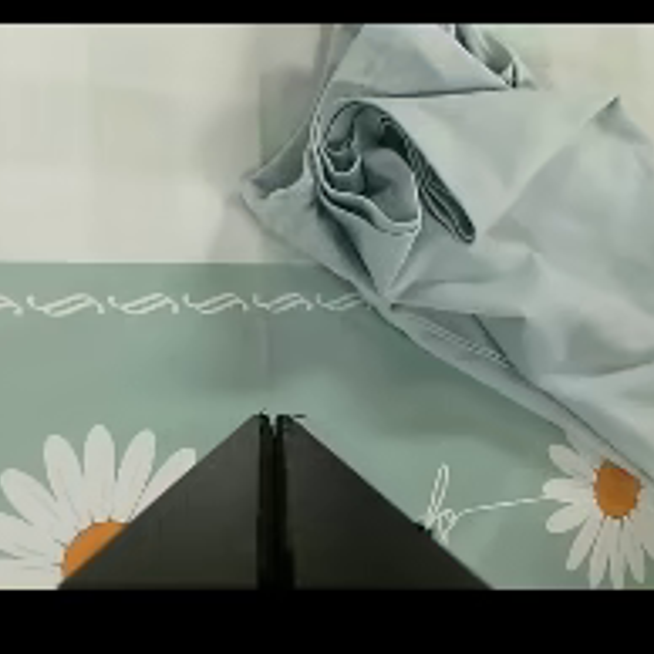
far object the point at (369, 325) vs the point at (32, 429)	The point at (369, 325).
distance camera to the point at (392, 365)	42.1 centimeters.
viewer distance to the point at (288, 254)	39.3 centimeters.
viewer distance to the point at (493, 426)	45.3 centimeters.
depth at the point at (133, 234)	35.5 centimeters.
